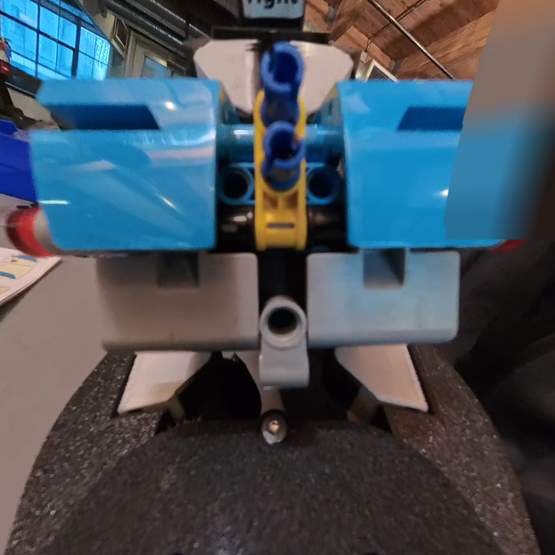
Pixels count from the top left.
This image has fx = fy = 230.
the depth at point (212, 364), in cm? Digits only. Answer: 7.0
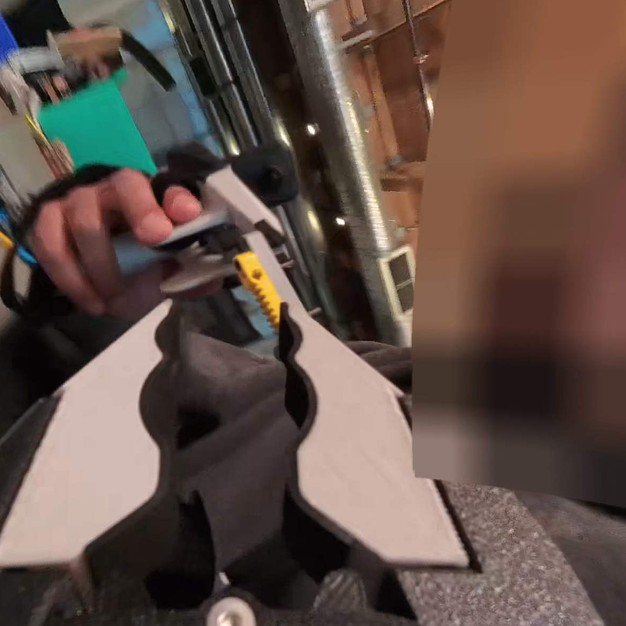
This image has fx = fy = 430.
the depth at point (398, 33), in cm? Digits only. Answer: 382.0
